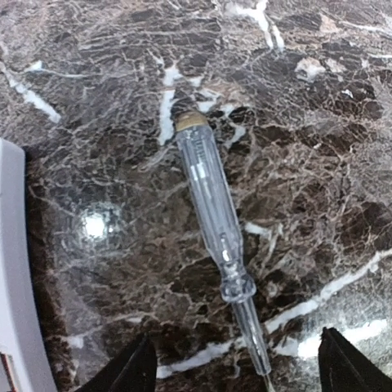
- Which horizontal and vertical shift centers the end effector on the white remote control at (2,269) in inches? Return JSON. Use signs: + is right and up.
- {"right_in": -3.6, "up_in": 1.1}
- what depth is the white remote control at (2,269) at
Answer in inches. Return JSON.
- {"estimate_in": 3.2}
